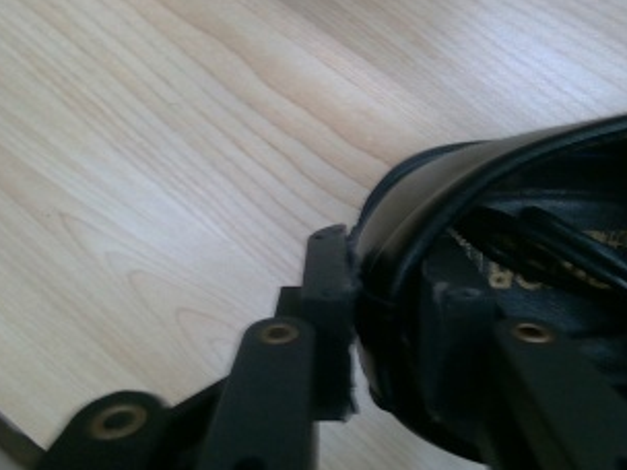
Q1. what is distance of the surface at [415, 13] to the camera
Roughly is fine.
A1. Approx. 16 centimeters

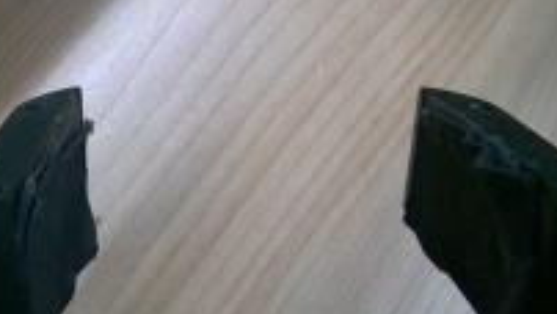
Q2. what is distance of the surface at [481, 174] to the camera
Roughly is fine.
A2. Approx. 8 centimeters

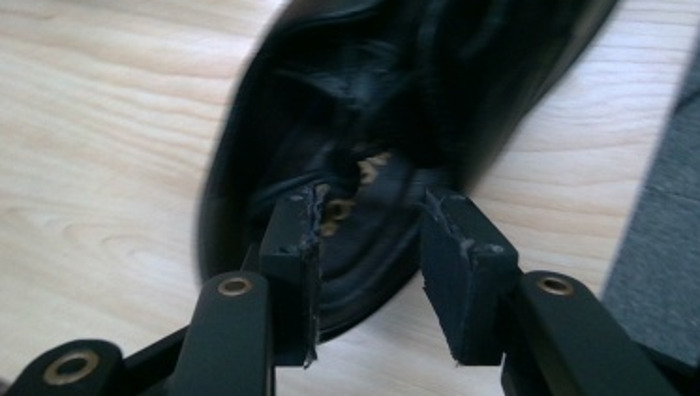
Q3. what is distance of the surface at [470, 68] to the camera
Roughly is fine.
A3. Approx. 13 centimeters

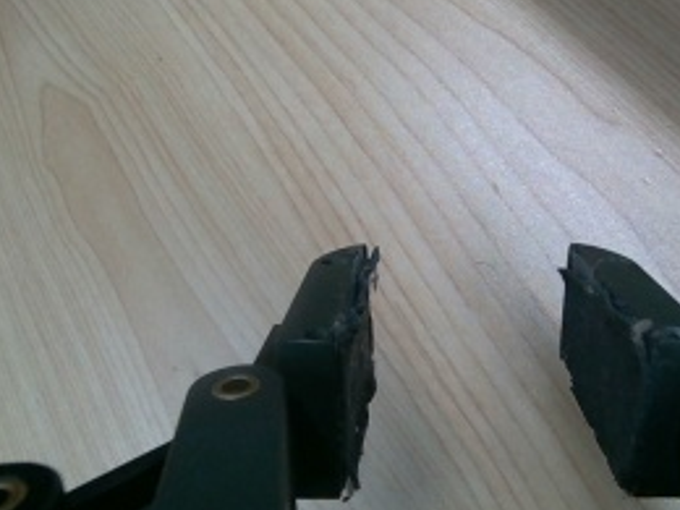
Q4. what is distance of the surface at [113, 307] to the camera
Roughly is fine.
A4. Approx. 18 centimeters

